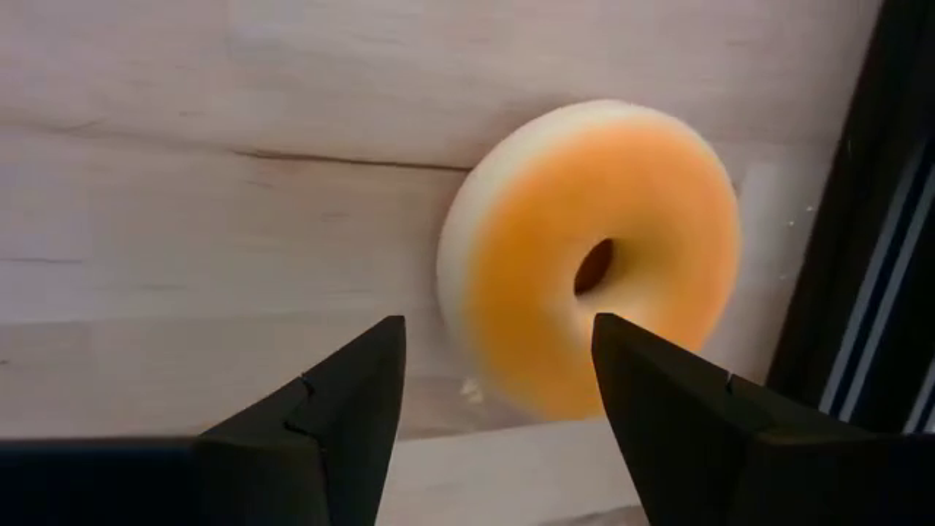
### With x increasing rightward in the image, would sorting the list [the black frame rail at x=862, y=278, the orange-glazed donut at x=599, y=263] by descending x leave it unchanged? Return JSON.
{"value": "yes"}

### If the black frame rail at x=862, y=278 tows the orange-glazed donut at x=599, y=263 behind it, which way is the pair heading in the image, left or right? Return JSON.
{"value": "right"}

